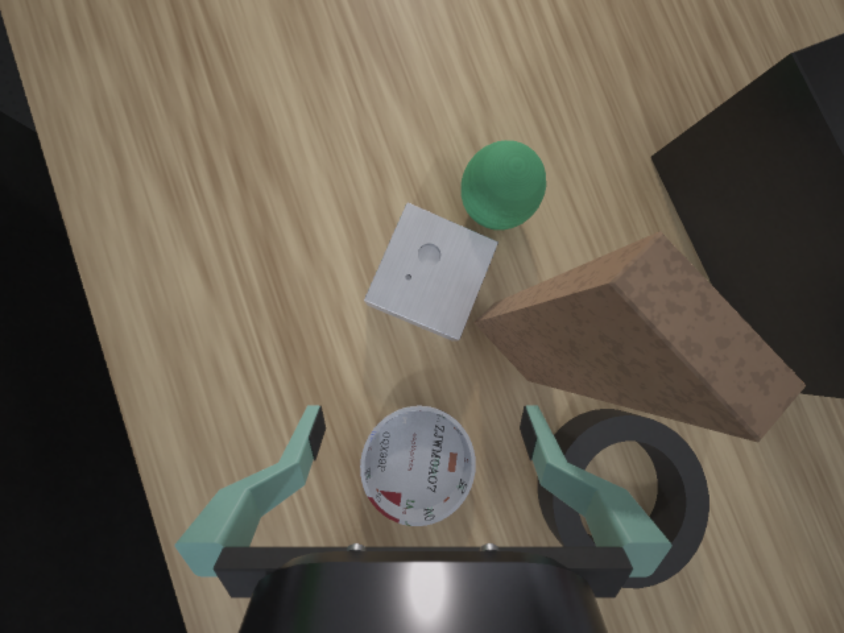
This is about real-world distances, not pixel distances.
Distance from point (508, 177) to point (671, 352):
5.6 in
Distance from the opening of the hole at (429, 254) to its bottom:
0.2 in
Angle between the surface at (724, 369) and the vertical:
90 degrees
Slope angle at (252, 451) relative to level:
0 degrees
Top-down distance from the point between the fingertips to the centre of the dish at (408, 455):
1.9 in
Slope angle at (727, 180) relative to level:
90 degrees
